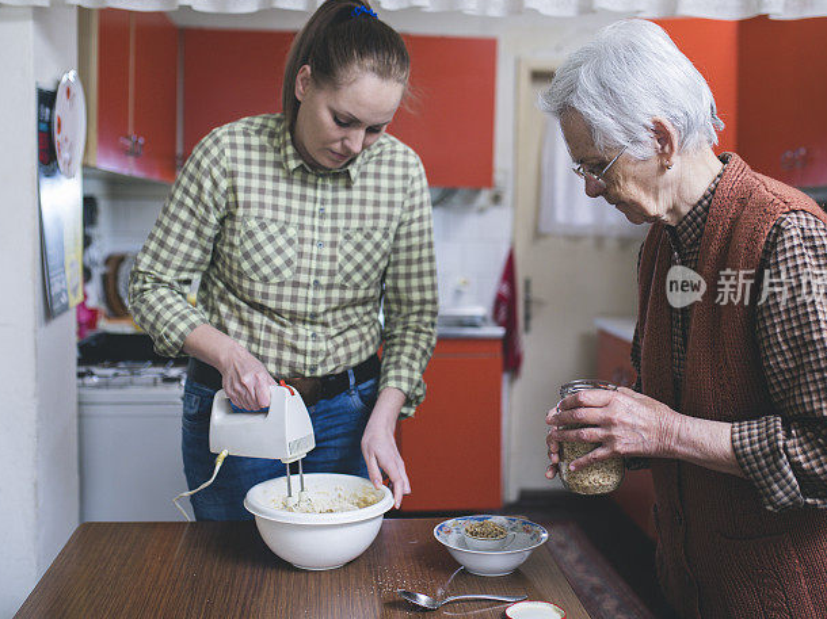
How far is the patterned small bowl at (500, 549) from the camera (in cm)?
121.5
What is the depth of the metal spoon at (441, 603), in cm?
108.3
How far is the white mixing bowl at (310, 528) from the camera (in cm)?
116.5
